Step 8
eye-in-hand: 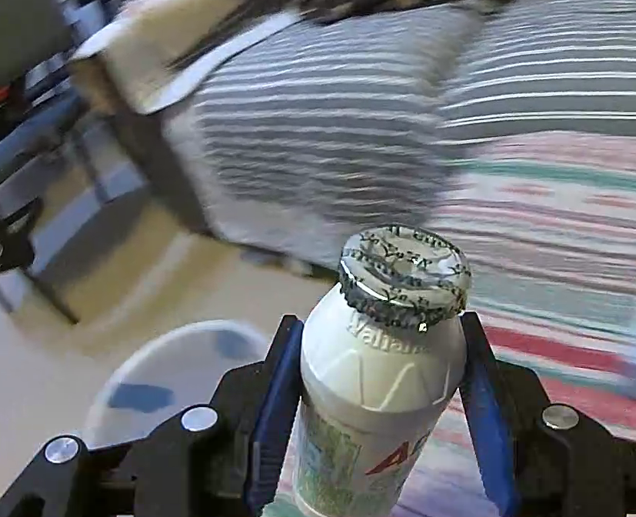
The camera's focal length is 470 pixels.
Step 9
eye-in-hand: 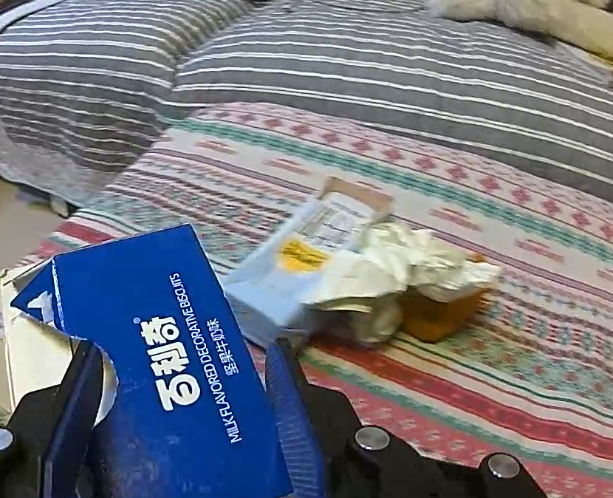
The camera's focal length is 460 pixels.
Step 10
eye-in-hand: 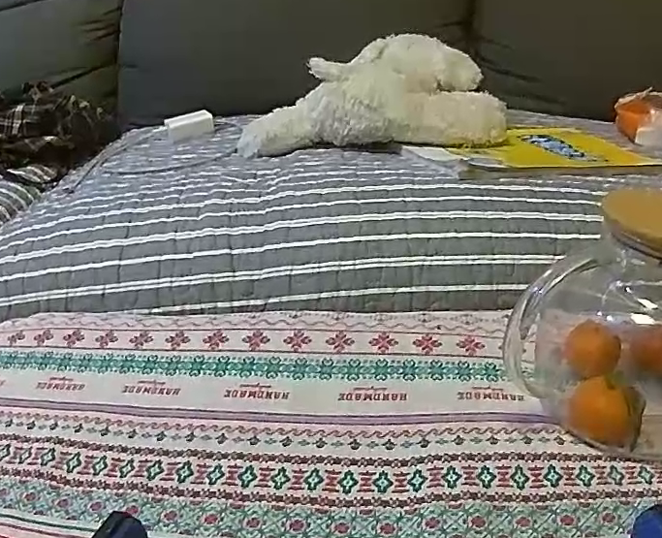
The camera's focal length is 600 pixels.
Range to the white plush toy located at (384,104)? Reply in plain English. Around 60.3cm.
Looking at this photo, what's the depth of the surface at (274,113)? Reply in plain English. Around 66.4cm.
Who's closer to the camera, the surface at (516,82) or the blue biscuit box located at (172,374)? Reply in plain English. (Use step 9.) It looks like the blue biscuit box located at (172,374) is nearer.
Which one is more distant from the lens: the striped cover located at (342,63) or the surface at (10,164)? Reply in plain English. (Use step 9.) Looks like the surface at (10,164).
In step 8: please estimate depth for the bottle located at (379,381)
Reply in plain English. It's about 9.2cm away.
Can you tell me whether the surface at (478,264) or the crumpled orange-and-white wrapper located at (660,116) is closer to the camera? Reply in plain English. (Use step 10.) Should be the surface at (478,264).
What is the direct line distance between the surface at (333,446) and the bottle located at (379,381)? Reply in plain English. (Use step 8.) Close to 2.6cm.
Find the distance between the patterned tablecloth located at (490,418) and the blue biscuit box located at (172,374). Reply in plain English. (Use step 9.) I get 19.1cm.
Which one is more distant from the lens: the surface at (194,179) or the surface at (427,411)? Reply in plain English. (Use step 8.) Looks like the surface at (194,179).
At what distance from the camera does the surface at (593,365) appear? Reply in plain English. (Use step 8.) About 22.3cm.
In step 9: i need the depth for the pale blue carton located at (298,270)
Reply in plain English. Estimated at 24.7cm.
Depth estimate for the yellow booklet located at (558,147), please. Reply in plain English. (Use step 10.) Looks like 61.9cm.
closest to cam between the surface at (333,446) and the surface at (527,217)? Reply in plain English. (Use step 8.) The surface at (333,446), it seems.
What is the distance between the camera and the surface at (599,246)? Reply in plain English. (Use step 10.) Close to 29.3cm.
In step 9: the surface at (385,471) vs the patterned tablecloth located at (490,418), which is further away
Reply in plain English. Probably the patterned tablecloth located at (490,418).
